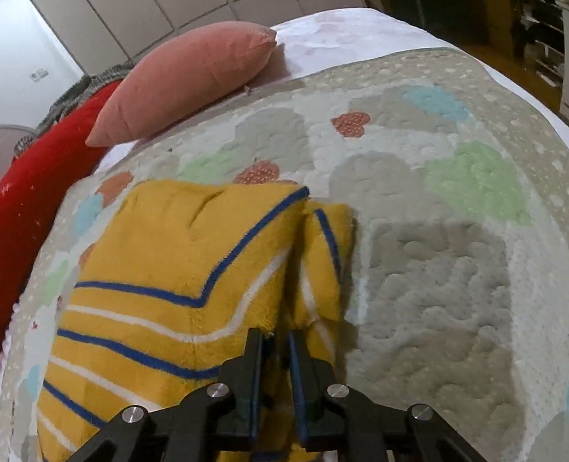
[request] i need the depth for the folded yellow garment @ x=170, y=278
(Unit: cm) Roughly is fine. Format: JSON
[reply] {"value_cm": 14}
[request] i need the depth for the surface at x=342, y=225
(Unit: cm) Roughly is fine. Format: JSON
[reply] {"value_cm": 17}
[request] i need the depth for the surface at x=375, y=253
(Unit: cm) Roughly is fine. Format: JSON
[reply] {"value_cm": 17}
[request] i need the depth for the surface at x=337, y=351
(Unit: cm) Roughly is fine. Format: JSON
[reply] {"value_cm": 14}
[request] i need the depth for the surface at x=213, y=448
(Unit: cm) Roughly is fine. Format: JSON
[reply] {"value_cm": 5}
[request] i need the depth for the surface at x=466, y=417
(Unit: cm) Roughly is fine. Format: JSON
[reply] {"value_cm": 9}
